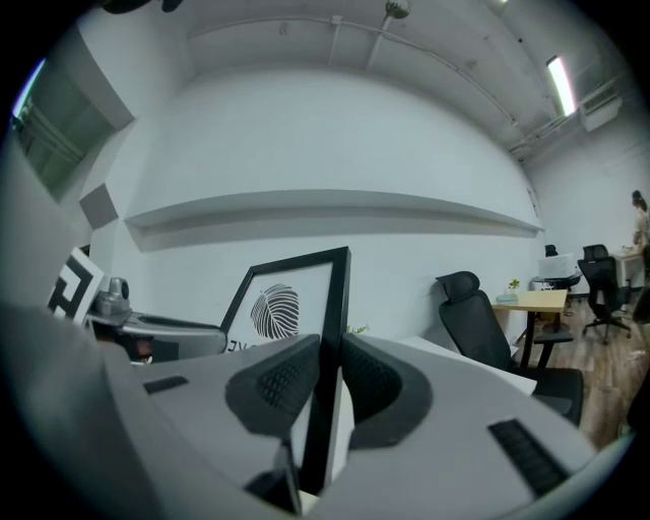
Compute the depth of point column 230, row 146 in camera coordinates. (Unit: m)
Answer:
~0.56 m
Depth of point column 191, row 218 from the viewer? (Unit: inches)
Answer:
~24 in
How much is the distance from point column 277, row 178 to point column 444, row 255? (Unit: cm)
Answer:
~109 cm
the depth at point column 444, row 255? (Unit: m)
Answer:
~0.89 m
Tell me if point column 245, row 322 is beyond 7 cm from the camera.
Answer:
Yes
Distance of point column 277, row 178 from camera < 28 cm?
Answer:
No
